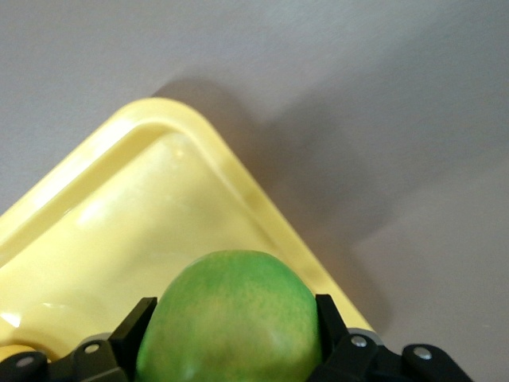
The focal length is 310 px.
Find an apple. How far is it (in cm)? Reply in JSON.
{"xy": [235, 318], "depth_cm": 11.1}
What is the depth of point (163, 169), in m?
0.200
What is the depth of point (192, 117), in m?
0.154
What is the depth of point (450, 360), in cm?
9.6
